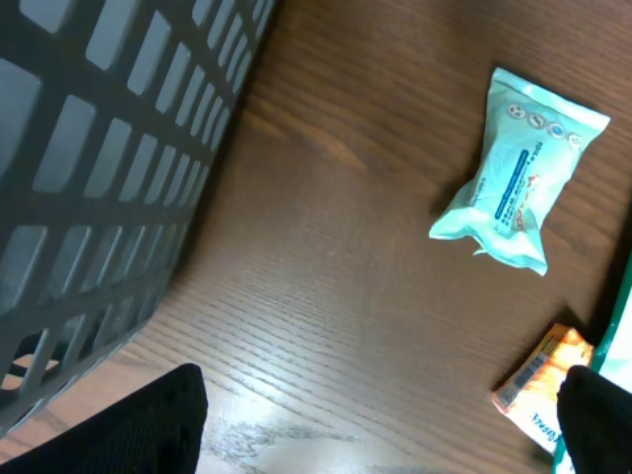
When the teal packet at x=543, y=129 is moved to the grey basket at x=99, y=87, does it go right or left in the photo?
left
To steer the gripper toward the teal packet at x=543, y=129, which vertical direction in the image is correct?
up
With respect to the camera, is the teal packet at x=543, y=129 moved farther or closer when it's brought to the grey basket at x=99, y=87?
closer
